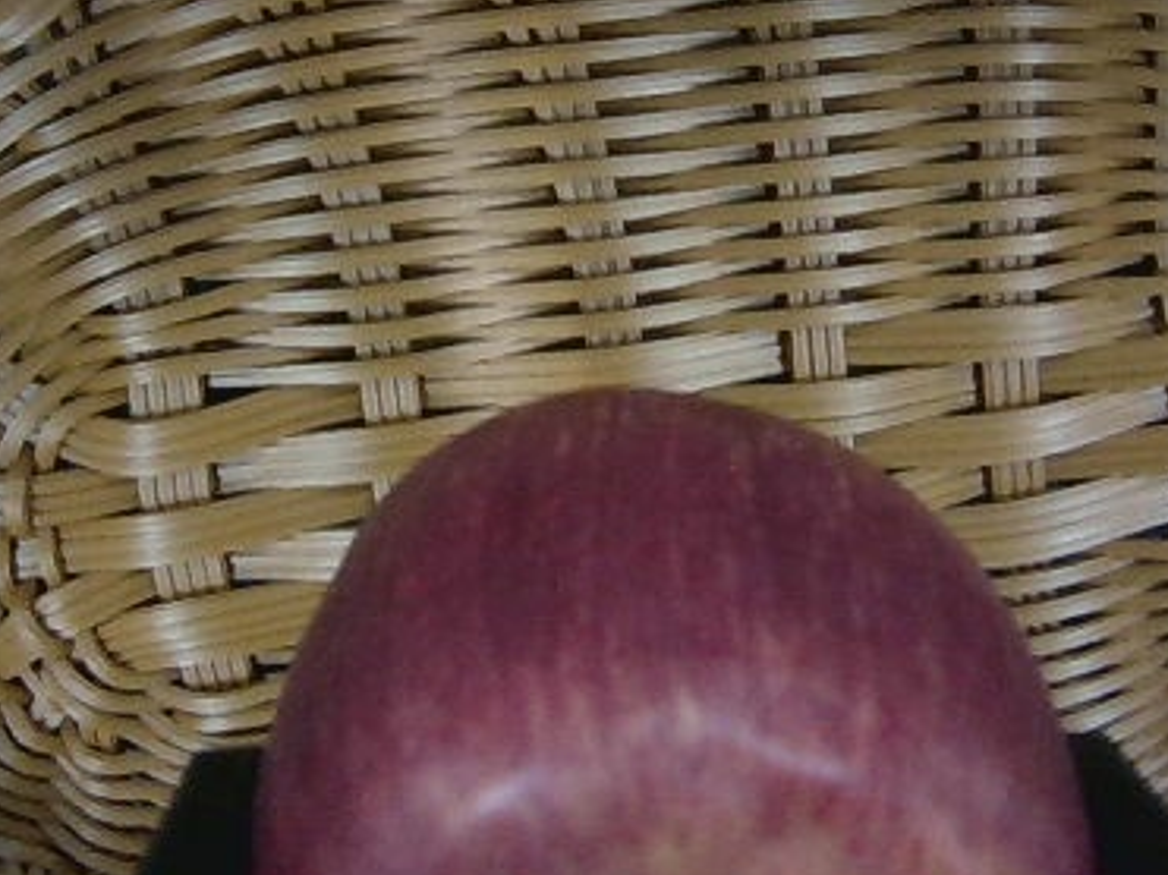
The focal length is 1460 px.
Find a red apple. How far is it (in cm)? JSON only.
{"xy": [665, 722], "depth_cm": 11.5}
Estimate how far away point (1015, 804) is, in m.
0.118
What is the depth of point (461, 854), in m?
0.114
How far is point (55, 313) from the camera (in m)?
0.209
